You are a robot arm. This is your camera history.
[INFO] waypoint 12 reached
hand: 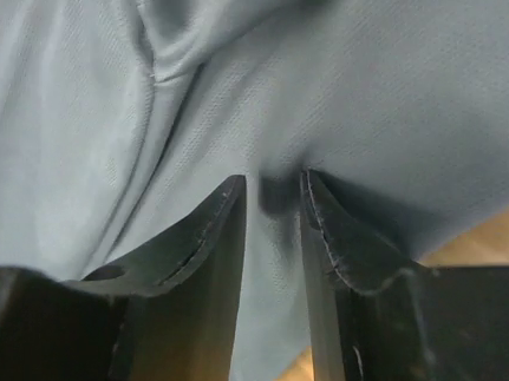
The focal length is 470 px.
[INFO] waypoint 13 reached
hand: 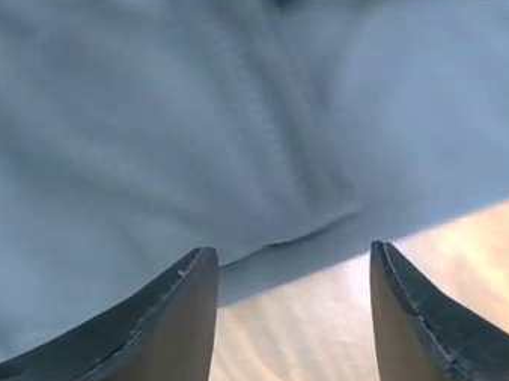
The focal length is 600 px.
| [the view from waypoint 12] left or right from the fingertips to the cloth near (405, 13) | right |
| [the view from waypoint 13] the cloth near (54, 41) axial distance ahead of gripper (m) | 0.066 |
